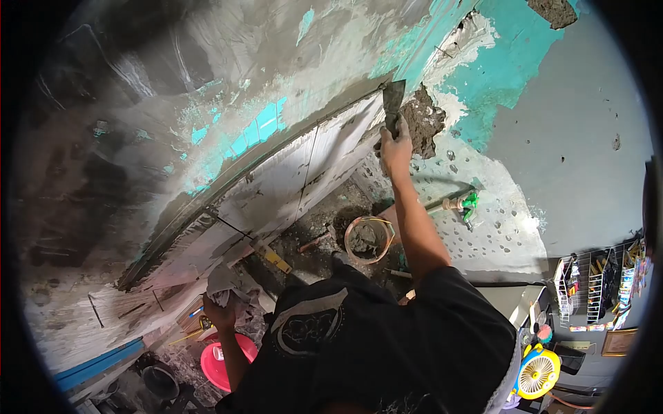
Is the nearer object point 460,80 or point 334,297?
point 334,297

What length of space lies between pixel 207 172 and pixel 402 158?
1.093 ft

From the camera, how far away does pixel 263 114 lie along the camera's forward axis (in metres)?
0.249

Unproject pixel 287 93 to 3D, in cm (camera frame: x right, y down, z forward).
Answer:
(-6.0, -15.2, 24.4)

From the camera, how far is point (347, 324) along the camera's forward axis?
247 mm

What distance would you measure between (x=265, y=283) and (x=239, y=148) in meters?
1.161

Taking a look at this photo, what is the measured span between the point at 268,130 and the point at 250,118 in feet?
0.194

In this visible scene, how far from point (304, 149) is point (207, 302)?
43.8 cm

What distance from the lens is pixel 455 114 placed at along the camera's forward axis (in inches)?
23.58

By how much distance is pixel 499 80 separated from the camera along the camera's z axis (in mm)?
381

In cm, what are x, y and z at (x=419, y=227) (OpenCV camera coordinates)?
(16.4, 3.4, 38.3)

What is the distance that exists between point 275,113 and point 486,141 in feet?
2.253

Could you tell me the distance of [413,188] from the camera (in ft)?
1.262

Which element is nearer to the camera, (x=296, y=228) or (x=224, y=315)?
(x=224, y=315)

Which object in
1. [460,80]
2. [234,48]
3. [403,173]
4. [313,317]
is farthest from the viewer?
[460,80]

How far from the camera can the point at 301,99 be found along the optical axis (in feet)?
0.929

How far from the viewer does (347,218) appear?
4.879 feet

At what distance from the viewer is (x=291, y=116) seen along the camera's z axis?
308 millimetres

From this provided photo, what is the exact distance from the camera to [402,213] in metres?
0.403

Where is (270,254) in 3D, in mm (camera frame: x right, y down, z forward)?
(-288, 210, 947)

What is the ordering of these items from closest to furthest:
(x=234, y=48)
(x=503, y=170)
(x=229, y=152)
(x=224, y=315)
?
(x=234, y=48) < (x=229, y=152) < (x=224, y=315) < (x=503, y=170)

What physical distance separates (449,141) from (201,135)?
80.4cm
